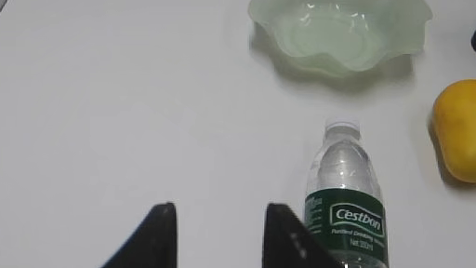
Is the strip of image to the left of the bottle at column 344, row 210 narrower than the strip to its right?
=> no
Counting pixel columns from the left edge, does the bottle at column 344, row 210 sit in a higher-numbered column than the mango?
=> no
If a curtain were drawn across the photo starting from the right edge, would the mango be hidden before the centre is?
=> yes
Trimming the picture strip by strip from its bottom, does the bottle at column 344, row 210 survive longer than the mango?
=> no
